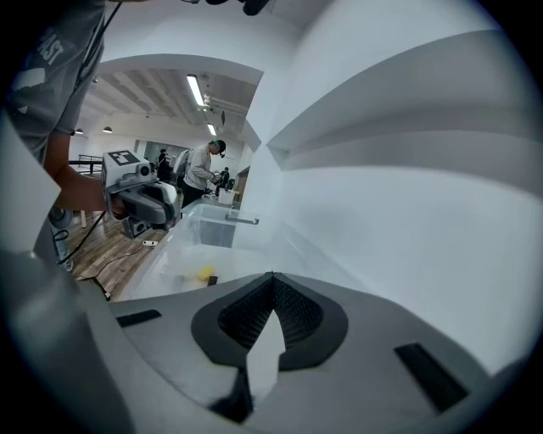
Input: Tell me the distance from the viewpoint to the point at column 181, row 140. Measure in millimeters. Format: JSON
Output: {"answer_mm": 3053}
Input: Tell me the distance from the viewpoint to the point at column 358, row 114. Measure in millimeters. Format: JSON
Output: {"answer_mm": 240}
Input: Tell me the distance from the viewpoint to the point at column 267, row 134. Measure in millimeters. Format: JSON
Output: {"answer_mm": 695}
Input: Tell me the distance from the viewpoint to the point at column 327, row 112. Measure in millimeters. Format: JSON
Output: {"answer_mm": 289}
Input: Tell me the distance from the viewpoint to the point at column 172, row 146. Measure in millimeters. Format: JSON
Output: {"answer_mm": 3067}
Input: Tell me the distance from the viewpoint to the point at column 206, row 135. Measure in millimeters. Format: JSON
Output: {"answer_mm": 3214}
